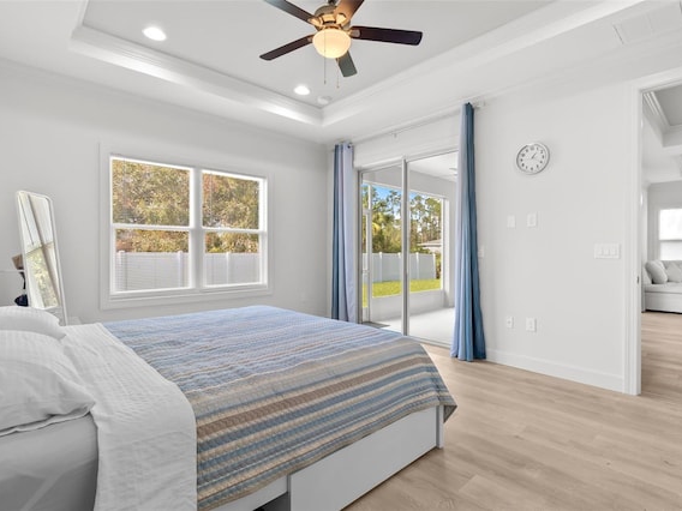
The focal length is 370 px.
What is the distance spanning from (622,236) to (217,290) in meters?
3.95

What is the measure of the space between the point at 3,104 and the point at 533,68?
4.41 m

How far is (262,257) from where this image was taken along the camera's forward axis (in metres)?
4.80

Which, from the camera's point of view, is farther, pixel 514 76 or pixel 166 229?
pixel 166 229

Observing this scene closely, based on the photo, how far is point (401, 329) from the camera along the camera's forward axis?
4.73 m

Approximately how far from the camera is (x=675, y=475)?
1.78 metres

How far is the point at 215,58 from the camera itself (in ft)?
11.2

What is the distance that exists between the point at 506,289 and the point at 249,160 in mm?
3265

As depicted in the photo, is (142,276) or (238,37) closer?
(238,37)

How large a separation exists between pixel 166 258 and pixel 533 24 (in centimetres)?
395

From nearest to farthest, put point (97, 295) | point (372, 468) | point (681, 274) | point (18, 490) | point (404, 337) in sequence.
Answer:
point (18, 490) → point (372, 468) → point (404, 337) → point (97, 295) → point (681, 274)

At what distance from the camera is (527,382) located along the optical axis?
122 inches

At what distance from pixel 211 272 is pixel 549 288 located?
353cm

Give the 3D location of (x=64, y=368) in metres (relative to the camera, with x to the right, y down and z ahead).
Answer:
(-0.88, 0.36, 1.23)

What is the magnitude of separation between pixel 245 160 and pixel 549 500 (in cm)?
423

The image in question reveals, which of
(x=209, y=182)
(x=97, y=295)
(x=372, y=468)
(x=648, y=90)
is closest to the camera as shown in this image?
(x=372, y=468)

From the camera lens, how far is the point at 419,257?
4.78m

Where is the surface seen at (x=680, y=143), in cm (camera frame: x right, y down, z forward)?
(475, -157, 508)

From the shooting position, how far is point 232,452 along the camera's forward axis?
1.22 m

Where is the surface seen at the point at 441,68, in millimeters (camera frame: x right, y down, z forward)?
(895, -1663, 3304)

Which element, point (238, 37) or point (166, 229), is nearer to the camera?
point (238, 37)

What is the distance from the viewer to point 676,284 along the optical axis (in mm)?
6603

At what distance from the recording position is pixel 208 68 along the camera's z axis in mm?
3616
